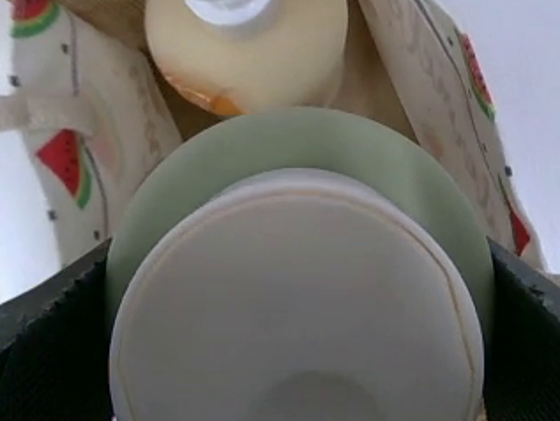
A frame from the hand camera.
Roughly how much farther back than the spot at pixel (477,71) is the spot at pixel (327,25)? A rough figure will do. ~41 millimeters.
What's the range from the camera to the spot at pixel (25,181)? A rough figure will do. ~374 millimeters.
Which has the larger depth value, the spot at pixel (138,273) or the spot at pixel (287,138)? The spot at pixel (287,138).
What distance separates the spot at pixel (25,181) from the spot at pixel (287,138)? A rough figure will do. ~294 millimeters.
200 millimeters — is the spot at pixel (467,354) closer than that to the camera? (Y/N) Y.
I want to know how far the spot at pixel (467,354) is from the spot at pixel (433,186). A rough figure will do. ~30 millimeters.
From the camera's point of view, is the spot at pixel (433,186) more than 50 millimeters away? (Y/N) Y.
